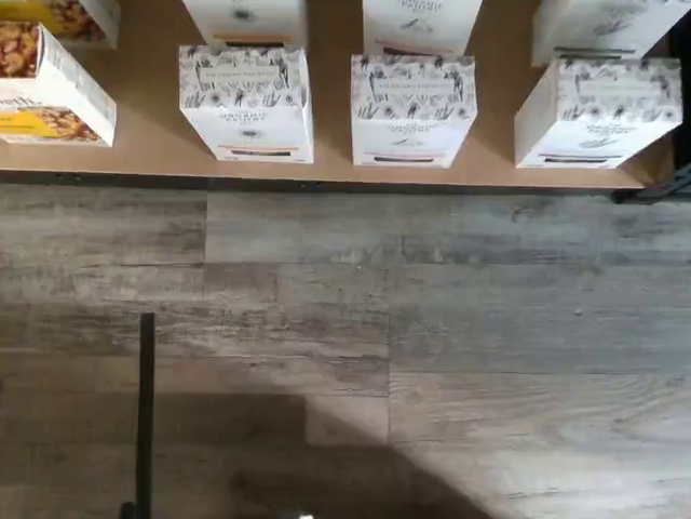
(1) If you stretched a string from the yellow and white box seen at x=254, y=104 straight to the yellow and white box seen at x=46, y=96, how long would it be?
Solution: approximately 21.6 centimetres
